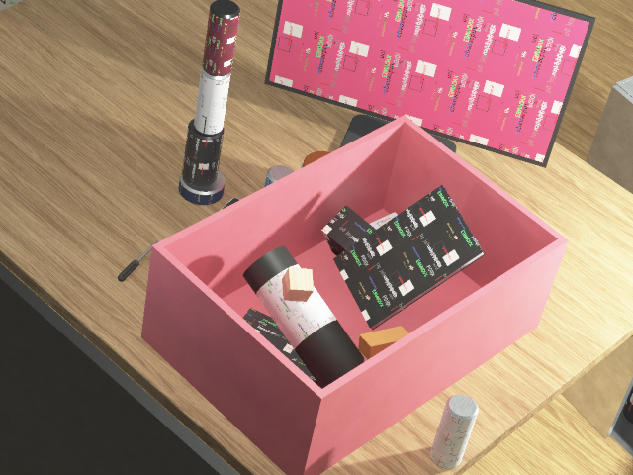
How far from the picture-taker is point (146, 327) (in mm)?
2744

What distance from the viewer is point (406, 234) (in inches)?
111.98

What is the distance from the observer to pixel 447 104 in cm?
311.2

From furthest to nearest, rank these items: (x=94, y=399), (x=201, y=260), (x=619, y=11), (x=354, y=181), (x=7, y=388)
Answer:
(x=619, y=11) → (x=354, y=181) → (x=201, y=260) → (x=7, y=388) → (x=94, y=399)

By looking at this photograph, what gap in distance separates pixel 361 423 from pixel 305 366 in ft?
0.54

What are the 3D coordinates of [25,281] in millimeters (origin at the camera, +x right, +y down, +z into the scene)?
(-513, 78, 2856)

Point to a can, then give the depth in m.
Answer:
[202,156], 2.966 m

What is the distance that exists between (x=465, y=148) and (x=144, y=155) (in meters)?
0.65

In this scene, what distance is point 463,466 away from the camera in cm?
268.3

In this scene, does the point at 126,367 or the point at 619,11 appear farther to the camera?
the point at 619,11

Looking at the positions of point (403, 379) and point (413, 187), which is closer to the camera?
point (403, 379)

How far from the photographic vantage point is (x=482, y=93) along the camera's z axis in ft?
10.09

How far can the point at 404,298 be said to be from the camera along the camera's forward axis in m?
2.79

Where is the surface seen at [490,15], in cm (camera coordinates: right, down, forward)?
(31.7, -40.5, 295.8)

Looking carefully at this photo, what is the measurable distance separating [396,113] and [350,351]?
2.133 feet

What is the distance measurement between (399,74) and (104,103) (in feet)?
1.93

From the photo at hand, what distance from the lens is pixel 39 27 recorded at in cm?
334.8

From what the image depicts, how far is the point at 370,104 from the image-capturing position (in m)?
3.16
